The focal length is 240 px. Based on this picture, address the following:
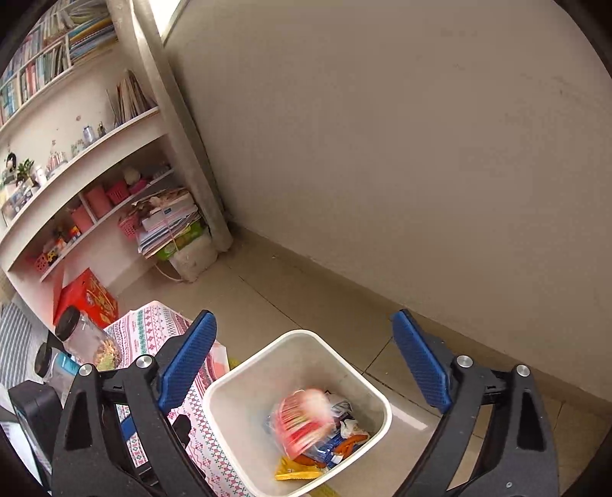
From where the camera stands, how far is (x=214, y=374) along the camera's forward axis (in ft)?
1.292

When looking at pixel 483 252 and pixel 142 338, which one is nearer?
pixel 483 252

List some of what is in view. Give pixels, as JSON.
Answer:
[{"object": "bin", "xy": [344, 383]}]

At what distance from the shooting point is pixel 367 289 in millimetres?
620

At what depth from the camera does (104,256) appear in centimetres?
96.9

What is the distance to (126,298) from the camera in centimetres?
102.9

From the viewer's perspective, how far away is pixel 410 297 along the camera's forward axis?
50.6 cm

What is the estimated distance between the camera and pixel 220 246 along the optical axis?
1.026m

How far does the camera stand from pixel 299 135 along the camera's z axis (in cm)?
47.7

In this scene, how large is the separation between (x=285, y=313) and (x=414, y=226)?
0.492 m

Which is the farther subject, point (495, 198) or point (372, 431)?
point (372, 431)

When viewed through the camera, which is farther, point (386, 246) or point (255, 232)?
point (255, 232)

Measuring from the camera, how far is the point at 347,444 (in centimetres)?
34.2

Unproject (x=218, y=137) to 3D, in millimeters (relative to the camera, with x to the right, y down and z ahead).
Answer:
(-313, -403, 736)

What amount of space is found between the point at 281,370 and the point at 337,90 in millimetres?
503

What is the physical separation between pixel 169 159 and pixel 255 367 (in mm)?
1027

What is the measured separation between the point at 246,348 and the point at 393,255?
499 millimetres

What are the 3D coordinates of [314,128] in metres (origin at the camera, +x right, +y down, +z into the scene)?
(0.016, -0.246, 0.434)
